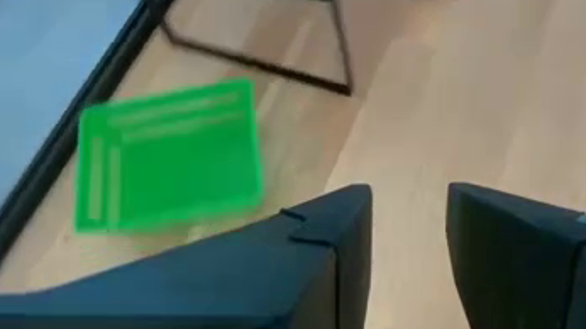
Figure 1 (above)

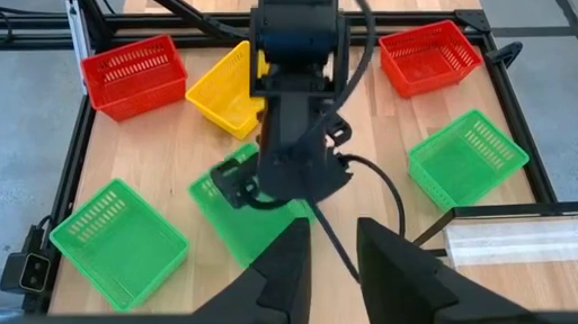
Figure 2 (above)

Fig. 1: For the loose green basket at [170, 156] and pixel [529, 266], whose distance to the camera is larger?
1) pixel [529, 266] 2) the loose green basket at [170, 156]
2
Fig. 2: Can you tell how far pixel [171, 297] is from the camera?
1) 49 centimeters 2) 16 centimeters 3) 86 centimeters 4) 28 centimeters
1
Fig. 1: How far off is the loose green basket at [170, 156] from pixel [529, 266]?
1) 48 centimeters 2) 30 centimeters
1
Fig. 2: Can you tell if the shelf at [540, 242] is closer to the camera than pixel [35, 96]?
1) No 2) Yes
2
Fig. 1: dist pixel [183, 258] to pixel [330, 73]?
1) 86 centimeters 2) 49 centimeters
2
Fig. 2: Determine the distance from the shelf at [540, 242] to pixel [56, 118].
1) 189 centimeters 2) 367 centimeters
1
